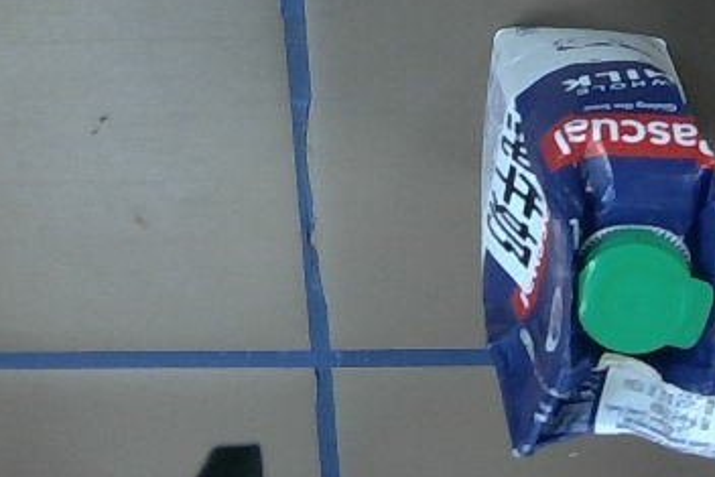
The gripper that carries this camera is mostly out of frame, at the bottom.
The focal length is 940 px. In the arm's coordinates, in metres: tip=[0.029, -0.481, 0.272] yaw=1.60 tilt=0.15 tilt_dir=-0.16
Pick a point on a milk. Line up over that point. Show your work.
Milk: pixel (606, 242)
Spot straight below the gripper: (525, 177)
Error right in the picture ~ 0.019 m
Error up in the picture ~ 0.001 m
Picture right, in the arm's axes = (cos(yaw), sin(yaw)) = (cos(1.60), sin(1.60)) = (-0.029, 1.000)
Picture up, in the arm's axes = (-sin(yaw), cos(yaw)) = (-1.000, -0.029)
Move = error right * picture right + error up * picture up = 0.019 * (-0.029, 1.000) + 0.001 * (-1.000, -0.029) = (-0.002, 0.019) m
Goal = tip + move = (0.029, -0.481) + (-0.002, 0.019) = (0.027, -0.462) m
Distance to move = sqrt((-0.002)**2 + 0.019**2) = 0.019 m
Already lined up (within 0.02 m)? 0.019 < 0.02, so yes
